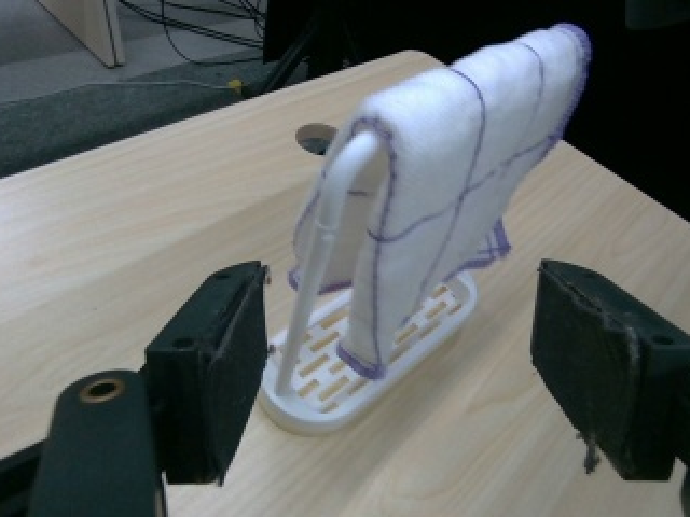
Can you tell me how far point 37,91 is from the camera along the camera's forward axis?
136.7cm

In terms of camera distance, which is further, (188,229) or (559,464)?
(188,229)

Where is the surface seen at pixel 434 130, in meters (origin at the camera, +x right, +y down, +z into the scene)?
(0.026, -0.037, 0.134)

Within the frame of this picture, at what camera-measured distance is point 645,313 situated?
7.3 centimetres

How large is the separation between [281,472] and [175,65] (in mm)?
1615

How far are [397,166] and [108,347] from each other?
22.4 centimetres

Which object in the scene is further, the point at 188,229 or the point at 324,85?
the point at 324,85

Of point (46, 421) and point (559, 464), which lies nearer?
point (46, 421)

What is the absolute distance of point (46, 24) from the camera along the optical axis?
1.593 metres

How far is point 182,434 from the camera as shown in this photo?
70mm

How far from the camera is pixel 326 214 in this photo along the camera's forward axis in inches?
5.54

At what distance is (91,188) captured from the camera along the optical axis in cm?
35.3

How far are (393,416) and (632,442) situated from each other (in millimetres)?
224

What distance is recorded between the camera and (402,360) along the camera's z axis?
28.1cm

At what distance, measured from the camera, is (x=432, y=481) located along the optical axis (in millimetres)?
262

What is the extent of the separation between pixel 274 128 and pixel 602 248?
1.061 feet

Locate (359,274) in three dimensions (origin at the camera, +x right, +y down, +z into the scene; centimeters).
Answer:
(0.5, 0.6, 16.6)

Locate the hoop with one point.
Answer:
(343,171)
